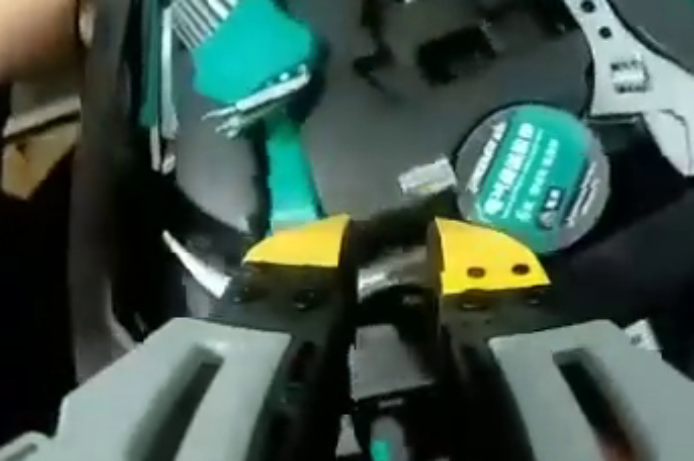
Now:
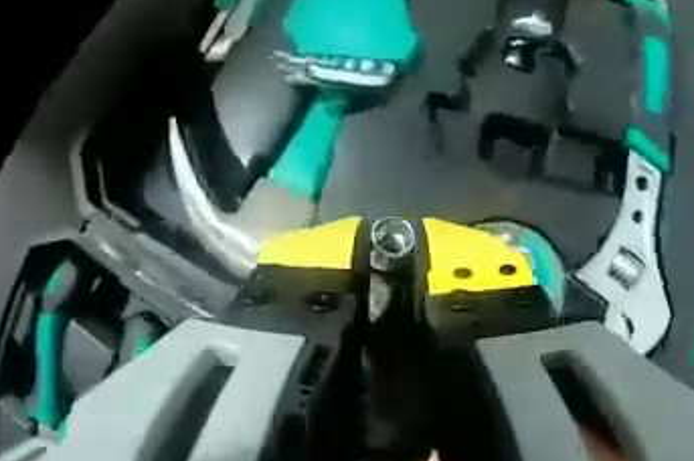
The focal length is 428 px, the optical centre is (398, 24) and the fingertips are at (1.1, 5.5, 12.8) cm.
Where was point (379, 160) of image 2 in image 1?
[350, 143]
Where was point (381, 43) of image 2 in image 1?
[284, 53]
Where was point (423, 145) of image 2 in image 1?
[380, 106]
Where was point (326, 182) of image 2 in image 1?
[320, 196]
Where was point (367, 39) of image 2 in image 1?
[271, 58]
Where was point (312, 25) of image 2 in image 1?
[221, 77]
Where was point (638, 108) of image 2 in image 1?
out of view
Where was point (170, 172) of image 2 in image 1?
[195, 281]
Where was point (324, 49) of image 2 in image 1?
[242, 88]
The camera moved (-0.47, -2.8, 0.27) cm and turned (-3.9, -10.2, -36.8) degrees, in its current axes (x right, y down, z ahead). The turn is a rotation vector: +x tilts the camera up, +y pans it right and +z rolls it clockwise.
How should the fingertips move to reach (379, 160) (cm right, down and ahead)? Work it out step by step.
Match in image 1: (350, 143)
Lens distortion: small
Corrected for the turn = (350, 143) rotated by (3.9, 10.2, 36.8) degrees = (371, 85)
Shift in y = 85 - 160 = -75 px
Pixels from centre = 85 - 24 = 61 px
Depth = (focal length * move down - pixels from centre * move ahead) / shift = (428 * (-2.8) - 61 * 0.27) / (-75) = (-1198.4 - 16.47) / (-75) = -1214.87 / (-75) = 16.2 cm
Right of the camera: about -0.8 cm
Down from the camera: about 5.4 cm
Offset = (right, down, depth) - fingertips = (-0.8, 5.4, 16.2) - (1.1, 5.5, 12.8) = (-1.9, -0.1, 3.4) cm
If I closed now, would that point be between the fingertips? no
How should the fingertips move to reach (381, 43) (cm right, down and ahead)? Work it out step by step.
Match in image 1: (284, 53)
Lens distortion: small
Corrected for the turn = (284, 53) rotated by (3.9, 10.2, 36.8) degrees = (372, -23)
Shift in y = -23 - 43 = -66 px
Pixels from centre = -23 - 24 = -47 px
Depth = (focal length * move down - pixels from centre * move ahead) / shift = (428 * (-2.8) - (-47) * 0.27) / (-66) = (-1198.4 - (-12.69)) / (-66) = -1185.71 / (-66) = 18.0 cm
Right of the camera = (x - centre x) * depth / focal length = (381 - 398) * 18.0 / 428 = -0.7 cm
Down from the camera = (y - centre y) * depth / focal length = (43 - 24) * 18.0 / 428 = 0.8 cm
Offset = (right, down, depth) - fingertips = (-0.7, 0.8, 18.0) - (1.1, 5.5, 12.8) = (-1.8, -4.7, 5.2) cm
If I closed now, would that point be between the fingertips? no
